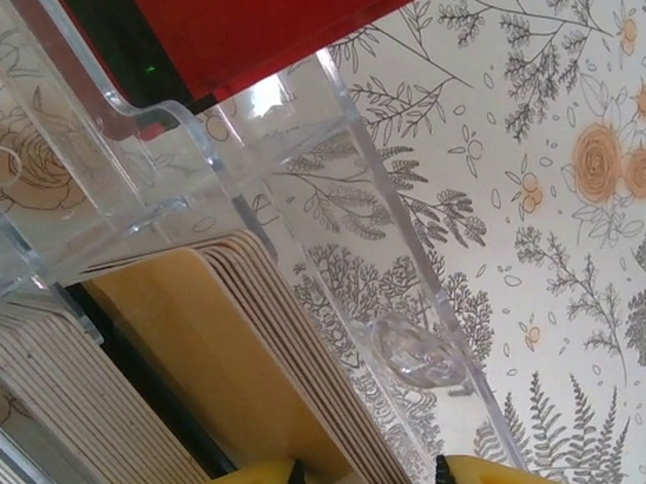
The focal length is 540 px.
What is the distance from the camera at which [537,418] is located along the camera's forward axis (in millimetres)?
255

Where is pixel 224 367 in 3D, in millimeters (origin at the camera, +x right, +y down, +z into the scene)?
(-16, 20, 88)

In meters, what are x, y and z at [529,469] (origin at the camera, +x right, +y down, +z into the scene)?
(0.102, 0.113, 0.255)

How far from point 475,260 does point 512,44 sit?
9.4cm

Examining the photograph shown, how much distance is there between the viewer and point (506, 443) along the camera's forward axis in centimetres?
24.5

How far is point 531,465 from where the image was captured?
10.03 inches

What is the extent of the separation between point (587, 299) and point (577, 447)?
0.081 metres

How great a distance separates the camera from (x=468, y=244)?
22.5 cm

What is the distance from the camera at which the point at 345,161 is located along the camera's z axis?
0.193 meters

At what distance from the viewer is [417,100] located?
20.7 centimetres

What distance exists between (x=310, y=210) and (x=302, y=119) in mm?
31

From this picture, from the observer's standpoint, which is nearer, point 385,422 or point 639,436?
point 385,422

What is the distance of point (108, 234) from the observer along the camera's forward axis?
6.18 inches

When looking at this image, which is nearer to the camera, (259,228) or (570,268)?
(259,228)

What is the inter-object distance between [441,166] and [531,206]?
0.057 metres

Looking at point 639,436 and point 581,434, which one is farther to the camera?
point 639,436

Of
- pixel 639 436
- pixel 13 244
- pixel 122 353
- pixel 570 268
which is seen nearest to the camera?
pixel 122 353

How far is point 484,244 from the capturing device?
230mm

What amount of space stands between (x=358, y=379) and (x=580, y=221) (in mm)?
143

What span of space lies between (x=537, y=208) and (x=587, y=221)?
40 mm

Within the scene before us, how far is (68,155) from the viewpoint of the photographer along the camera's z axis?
152mm

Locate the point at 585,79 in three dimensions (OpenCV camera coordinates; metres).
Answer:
(0.127, -0.079, 0.256)

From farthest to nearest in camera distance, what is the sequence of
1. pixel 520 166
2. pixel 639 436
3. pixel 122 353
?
pixel 639 436, pixel 520 166, pixel 122 353
